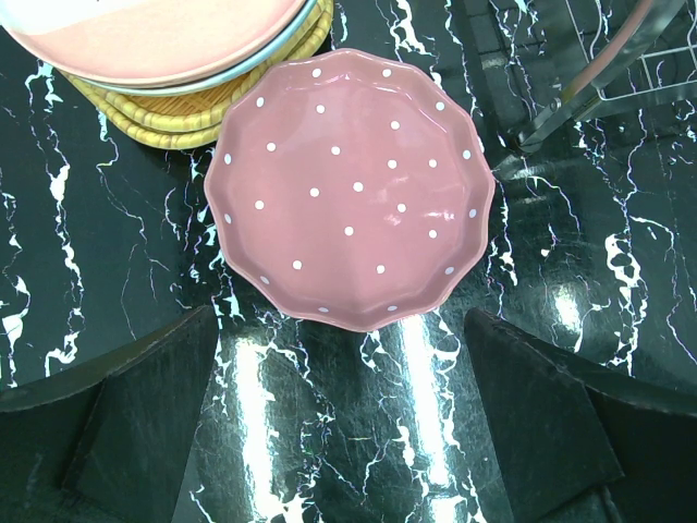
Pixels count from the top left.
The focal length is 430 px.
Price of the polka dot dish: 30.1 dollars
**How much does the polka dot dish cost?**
The polka dot dish costs 30.1 dollars.

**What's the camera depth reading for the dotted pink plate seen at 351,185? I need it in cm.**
About 30.1 centimeters.

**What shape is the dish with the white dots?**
Round with scalloped edges

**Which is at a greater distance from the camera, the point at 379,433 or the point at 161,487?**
The point at 379,433 is more distant.

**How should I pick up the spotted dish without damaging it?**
Gently, by the rim

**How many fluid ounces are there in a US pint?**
There are 16 US fluid ounces in a US pint.

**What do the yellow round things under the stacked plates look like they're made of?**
They seem to be woven from a natural fibre such as straw or wicker.

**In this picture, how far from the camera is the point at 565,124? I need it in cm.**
Approximately 34.6 centimeters.

